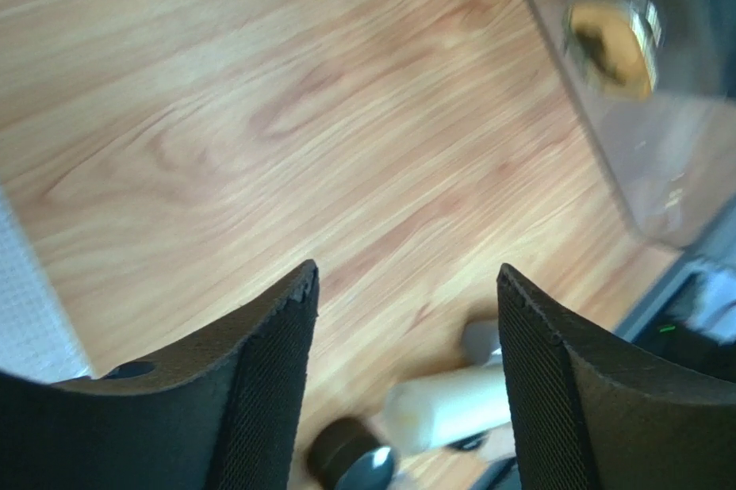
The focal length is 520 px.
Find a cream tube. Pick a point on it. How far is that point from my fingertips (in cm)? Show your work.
Where the fingertips would meet: pixel (406, 275), depth ≈ 14.9 cm
Cream tube: pixel (450, 405), depth ≈ 31.5 cm
Ahead = object depth - fingertip depth = 31.5 - 14.9 = 16.6 cm
Right of the fingertips ≈ 2.6 cm
Down from the fingertips ≈ 10.1 cm
Total distance = √(ahead² + right² + down²) = √(16.6² + 2.6² + 10.1²) = 19.6 cm
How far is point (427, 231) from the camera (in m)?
0.308
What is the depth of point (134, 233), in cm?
20.1
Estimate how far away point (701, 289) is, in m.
0.634
